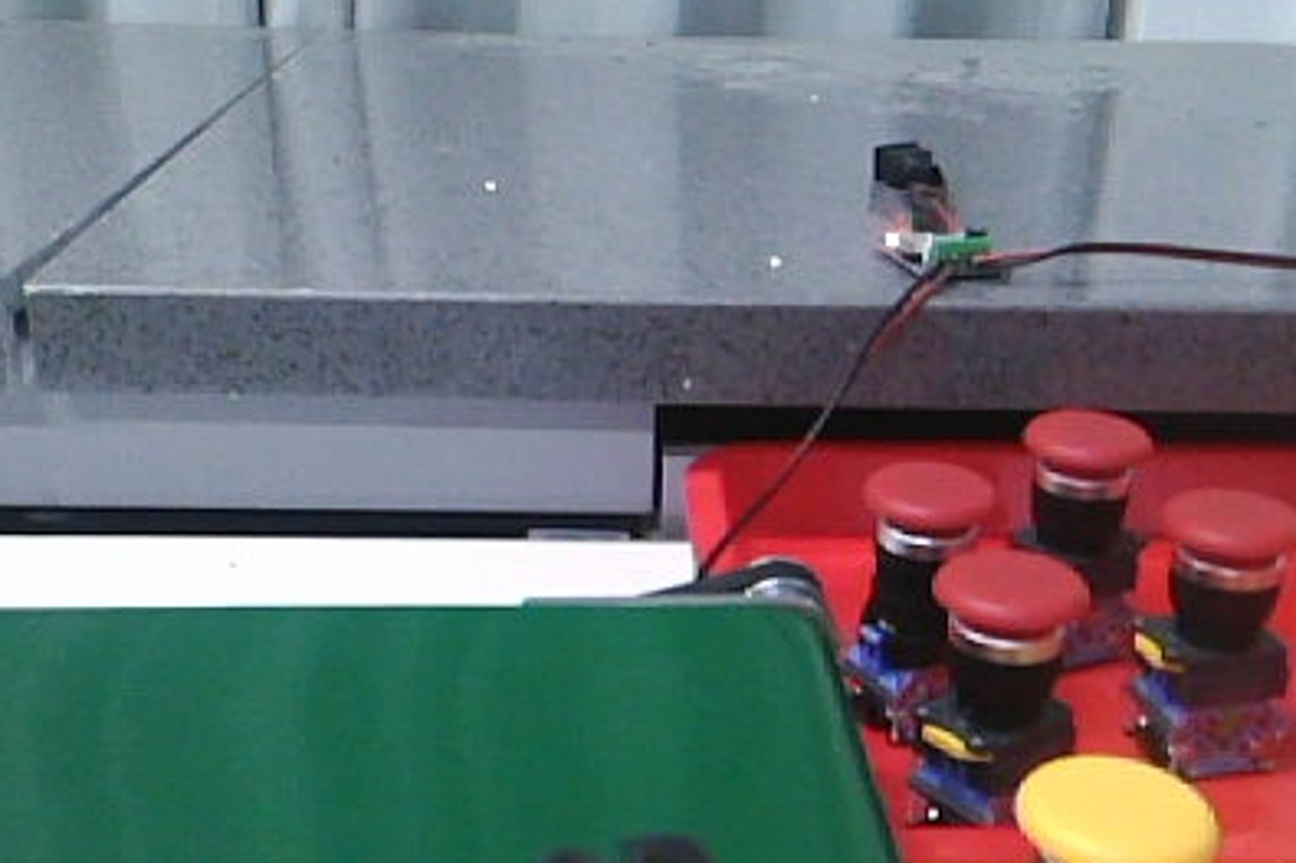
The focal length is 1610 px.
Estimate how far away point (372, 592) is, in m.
0.56
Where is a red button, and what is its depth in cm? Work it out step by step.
Pixel: (930, 500)
Edges: (863, 487), (990, 509)
Apparent size = √((990 - 863)² + (509 - 487)²) = 129 px
Real size ≈ 3.5 cm
Depth = focal length × real size / apparent size = 1610 × 3.5 / 129 = 43.7 cm
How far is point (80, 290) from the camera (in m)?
0.55
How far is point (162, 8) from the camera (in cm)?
119.3
